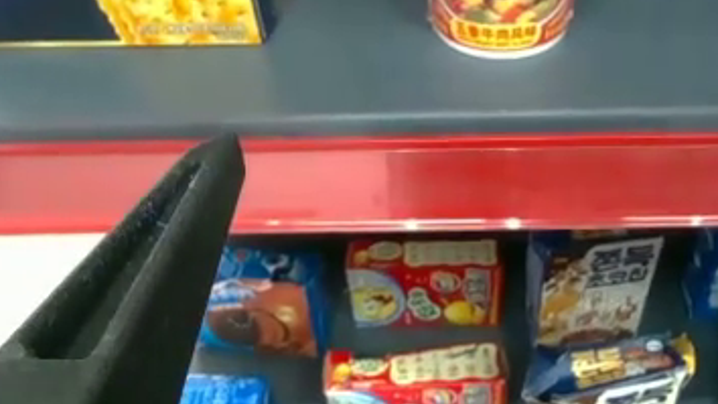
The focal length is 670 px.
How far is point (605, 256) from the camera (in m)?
0.55
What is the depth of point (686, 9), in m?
0.33
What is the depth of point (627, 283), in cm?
57.7
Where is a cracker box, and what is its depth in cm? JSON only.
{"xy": [428, 390], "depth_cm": 53.8}
